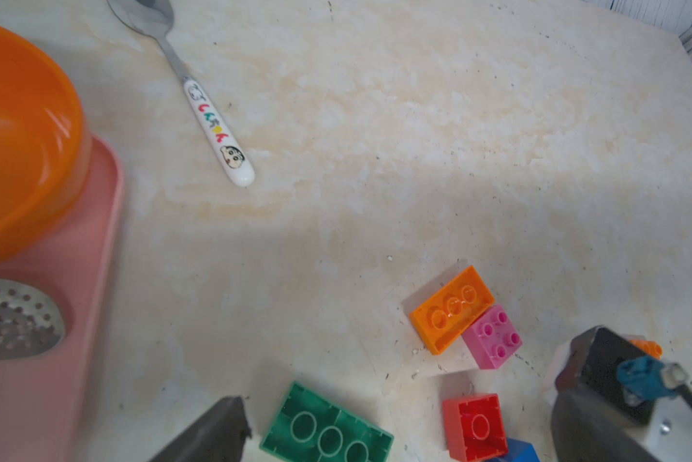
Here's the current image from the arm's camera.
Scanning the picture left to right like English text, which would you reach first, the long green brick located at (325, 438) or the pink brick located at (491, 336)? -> the long green brick
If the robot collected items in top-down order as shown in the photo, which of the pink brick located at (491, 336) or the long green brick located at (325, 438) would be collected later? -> the long green brick
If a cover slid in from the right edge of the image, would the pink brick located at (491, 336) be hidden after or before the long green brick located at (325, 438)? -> before
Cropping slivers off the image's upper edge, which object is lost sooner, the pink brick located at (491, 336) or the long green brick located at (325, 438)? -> the pink brick
